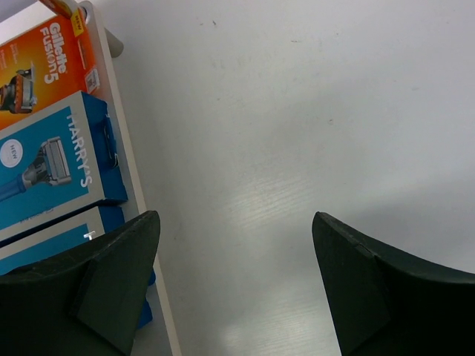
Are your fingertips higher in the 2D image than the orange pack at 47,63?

No.

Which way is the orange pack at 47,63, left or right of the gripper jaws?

The side of the gripper that the orange pack at 47,63 is on is the left.

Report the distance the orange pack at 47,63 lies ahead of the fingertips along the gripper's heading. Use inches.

The along-axis distance from the fingertips to the orange pack at 47,63 works out to 8.3 in.

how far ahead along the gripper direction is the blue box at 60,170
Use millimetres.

Depth-wise, along the approach, the blue box at 60,170 lies in front of the fingers by 101 mm.

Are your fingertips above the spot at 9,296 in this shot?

Yes.

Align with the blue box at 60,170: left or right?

Measured against the claw, the blue box at 60,170 lies left.

